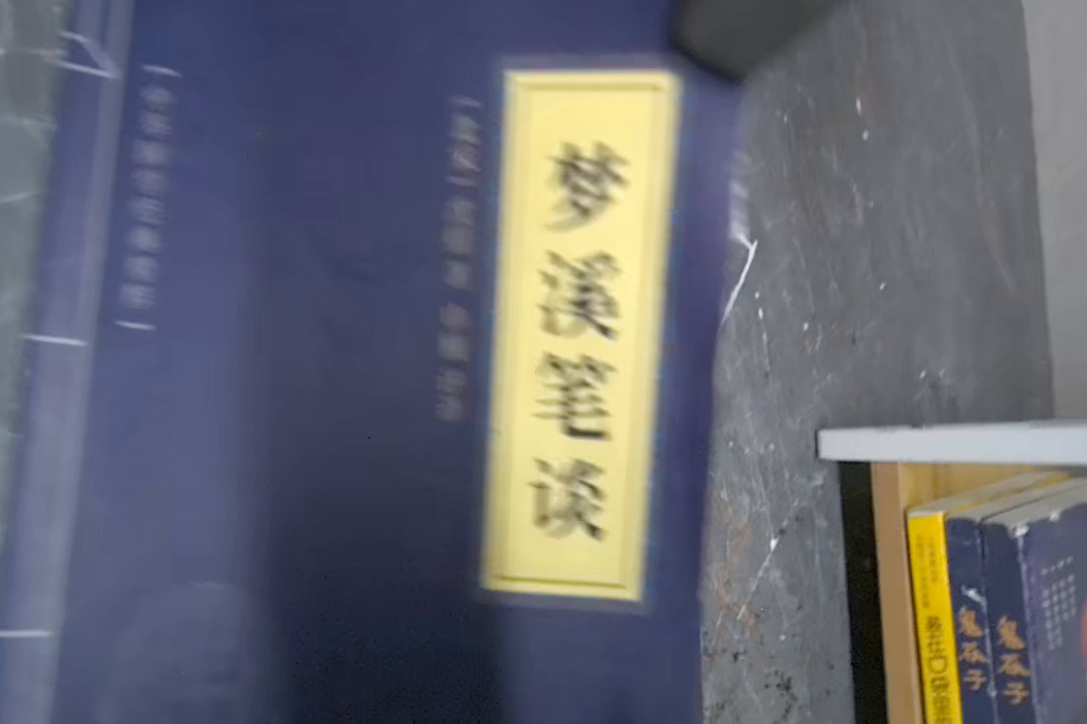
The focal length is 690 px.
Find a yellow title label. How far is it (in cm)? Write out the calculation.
Location: (575, 337)
Endpoints: (555, 595), (594, 71)
Apparent size = √((594 - 555)² + (595 - 71)²) = 525 px
Actual size ≈ 7.7 cm
Distance = focal length × actual size / apparent size = 690 × 7.7 / 525 = 10.1 cm
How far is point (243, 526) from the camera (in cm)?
11.9
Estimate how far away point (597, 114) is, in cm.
11.0
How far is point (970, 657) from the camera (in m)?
0.263
